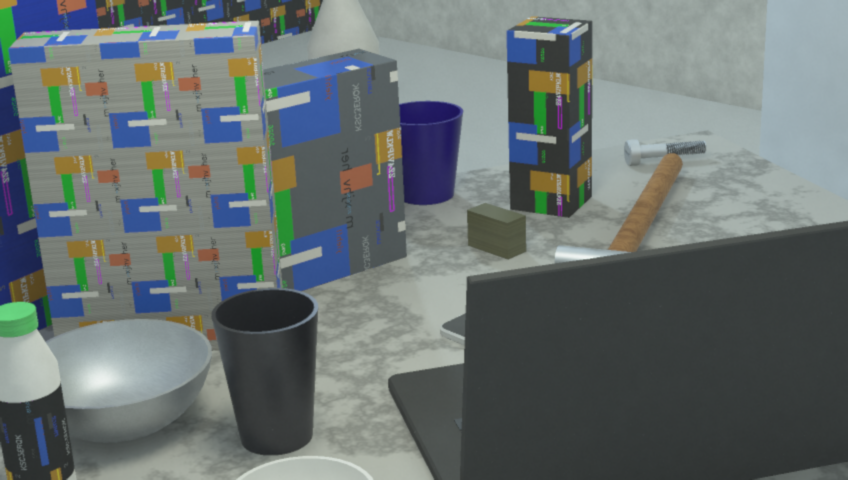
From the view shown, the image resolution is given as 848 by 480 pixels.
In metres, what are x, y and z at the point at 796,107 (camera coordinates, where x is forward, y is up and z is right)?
(1.686, 0.162, 0.457)

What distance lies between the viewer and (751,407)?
0.940m

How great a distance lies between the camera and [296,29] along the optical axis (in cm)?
578.3

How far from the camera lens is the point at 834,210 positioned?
145.5 centimetres

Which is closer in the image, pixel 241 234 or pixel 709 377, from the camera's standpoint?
pixel 709 377

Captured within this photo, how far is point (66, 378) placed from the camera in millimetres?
1124

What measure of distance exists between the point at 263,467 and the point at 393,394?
175 mm

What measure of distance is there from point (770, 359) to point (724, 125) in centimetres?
359.5

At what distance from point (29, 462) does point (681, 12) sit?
394.9cm

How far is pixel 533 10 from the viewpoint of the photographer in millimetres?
5083

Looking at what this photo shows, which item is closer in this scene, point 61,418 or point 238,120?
point 61,418

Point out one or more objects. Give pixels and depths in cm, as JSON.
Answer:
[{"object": "cup", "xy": [270, 366], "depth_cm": 100.3}, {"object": "box", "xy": [550, 115], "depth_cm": 143.3}]

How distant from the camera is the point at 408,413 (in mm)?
1068

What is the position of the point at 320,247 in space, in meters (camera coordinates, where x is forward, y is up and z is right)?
(1.318, -0.007, -0.099)

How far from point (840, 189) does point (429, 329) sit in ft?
2.124

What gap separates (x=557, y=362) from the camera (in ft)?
2.856

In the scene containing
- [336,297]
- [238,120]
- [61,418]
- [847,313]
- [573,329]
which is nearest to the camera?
[573,329]

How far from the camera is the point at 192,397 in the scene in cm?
106.1
